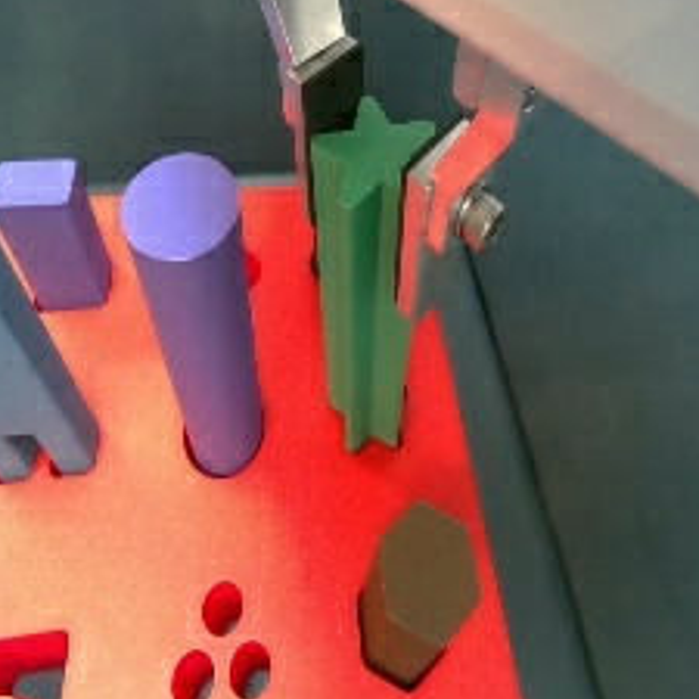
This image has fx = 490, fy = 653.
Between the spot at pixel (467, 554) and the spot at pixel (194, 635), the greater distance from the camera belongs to the spot at pixel (194, 635).
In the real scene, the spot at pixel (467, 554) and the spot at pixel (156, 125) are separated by 0.295 m, point to point.
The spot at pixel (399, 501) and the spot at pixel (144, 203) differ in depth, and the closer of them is the spot at pixel (144, 203).
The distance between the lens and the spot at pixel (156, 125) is 0.329 m.
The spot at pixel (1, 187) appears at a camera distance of 0.195 m.
